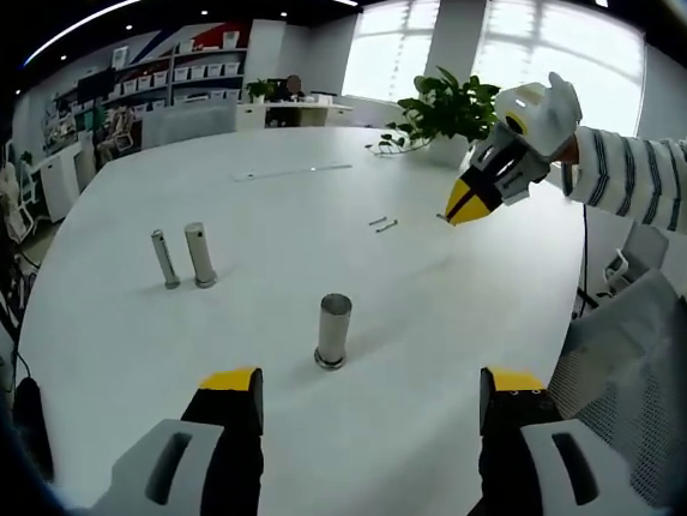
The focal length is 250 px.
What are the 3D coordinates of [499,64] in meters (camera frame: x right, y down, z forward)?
(1.481, -1.954, 1.592)

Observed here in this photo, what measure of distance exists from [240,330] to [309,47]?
18.906 feet

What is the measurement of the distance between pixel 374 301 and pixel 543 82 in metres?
2.654

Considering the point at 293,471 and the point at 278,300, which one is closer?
the point at 293,471

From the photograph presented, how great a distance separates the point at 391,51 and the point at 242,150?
335.8 centimetres

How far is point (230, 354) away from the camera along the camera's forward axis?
0.599 feet

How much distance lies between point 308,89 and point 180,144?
4597 millimetres

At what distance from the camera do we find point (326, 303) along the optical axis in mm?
157

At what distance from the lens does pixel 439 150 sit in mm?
772

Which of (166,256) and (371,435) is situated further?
(166,256)

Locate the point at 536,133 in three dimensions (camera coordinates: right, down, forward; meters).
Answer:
(0.163, -0.110, 0.152)

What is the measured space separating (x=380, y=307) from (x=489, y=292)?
0.153 m

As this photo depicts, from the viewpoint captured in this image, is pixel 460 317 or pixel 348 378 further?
pixel 460 317

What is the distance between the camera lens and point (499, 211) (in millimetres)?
532

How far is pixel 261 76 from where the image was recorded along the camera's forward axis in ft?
12.660

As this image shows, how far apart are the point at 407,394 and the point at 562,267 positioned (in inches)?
17.59

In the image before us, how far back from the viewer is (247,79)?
12.364 feet

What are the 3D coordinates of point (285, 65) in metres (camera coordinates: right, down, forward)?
(-1.275, -3.888, 3.960)

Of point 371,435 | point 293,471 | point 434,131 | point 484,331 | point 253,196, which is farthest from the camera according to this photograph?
point 434,131

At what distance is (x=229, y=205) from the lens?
37.8cm

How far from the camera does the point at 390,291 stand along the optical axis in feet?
0.873

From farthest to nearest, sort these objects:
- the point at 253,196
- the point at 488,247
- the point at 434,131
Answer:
the point at 434,131 → the point at 253,196 → the point at 488,247

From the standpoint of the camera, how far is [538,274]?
331 millimetres
